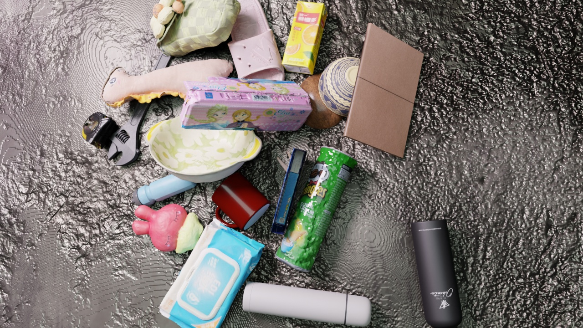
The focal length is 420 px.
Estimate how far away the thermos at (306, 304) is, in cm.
74.3
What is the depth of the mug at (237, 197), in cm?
78.3
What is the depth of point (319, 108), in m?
0.799
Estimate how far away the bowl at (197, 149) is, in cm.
77.8
